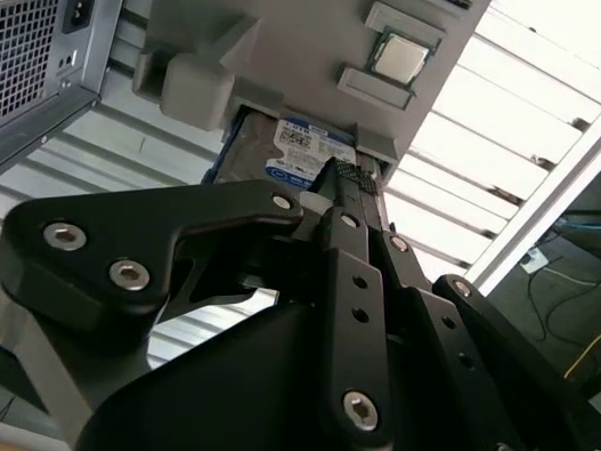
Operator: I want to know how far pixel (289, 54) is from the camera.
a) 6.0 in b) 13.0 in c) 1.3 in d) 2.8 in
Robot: b
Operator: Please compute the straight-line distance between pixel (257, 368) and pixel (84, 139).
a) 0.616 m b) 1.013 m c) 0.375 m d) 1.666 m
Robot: c
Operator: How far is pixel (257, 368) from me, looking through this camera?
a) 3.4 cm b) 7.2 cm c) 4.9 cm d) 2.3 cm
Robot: b
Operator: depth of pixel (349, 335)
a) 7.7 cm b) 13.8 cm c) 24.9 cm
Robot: a
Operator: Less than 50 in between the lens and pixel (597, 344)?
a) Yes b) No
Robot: b
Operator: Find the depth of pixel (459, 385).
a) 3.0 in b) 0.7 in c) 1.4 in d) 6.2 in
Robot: a
